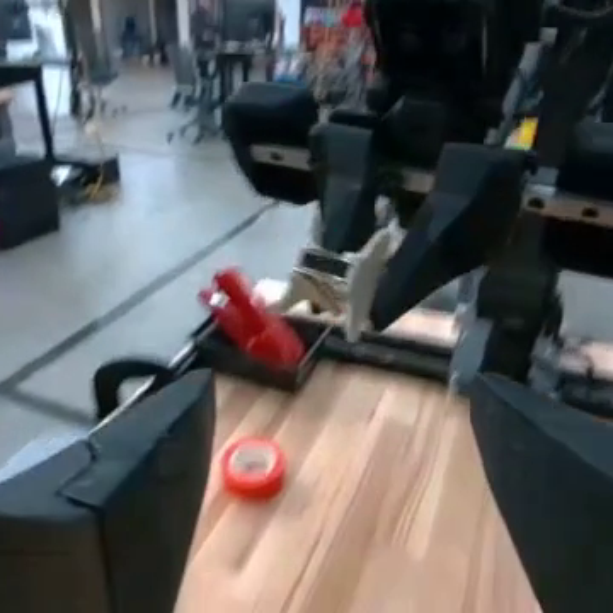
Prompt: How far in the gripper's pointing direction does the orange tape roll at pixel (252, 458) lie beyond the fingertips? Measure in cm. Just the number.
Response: 36.0

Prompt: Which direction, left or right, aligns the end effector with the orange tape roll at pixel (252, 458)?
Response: left

